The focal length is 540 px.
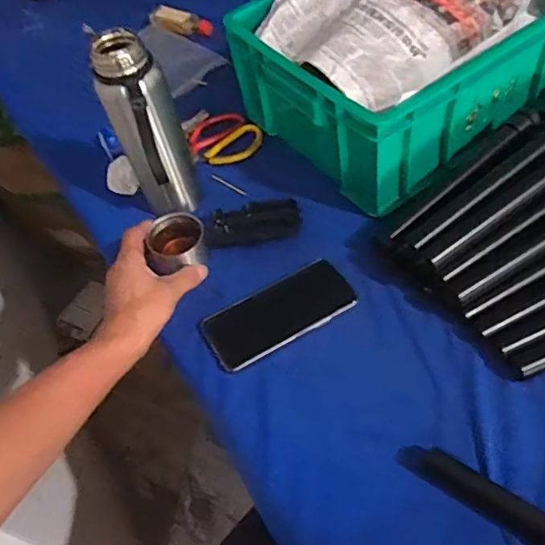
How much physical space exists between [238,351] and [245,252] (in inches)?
5.42

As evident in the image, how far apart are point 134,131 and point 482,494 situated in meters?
0.514

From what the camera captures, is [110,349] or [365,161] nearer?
[110,349]

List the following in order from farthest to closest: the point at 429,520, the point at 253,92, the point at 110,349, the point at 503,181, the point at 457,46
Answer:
the point at 253,92
the point at 457,46
the point at 503,181
the point at 110,349
the point at 429,520

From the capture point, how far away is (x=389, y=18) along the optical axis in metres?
0.642

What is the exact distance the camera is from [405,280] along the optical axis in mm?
594

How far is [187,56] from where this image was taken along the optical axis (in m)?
0.884

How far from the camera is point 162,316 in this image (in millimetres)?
556

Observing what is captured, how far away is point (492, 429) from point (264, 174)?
1.461 feet

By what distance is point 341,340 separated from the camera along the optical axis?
0.569 meters

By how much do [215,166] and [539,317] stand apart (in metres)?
0.455

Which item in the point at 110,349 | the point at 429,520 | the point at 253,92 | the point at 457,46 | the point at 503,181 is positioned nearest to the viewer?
the point at 429,520

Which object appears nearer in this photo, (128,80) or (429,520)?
(429,520)

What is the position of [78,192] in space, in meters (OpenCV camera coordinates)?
(-0.261, -0.105, 0.761)

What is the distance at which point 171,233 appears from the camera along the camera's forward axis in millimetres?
641

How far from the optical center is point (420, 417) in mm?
502

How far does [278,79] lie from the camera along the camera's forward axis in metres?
0.673

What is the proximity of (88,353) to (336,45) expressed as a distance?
421mm

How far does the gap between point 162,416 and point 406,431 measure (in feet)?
3.564

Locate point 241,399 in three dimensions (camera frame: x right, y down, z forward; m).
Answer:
(-0.030, 0.129, 0.539)

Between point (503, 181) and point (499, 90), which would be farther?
point (499, 90)

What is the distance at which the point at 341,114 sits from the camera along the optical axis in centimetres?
59.5

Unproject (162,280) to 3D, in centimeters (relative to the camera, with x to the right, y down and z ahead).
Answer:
(-11.3, 1.1, 56.9)
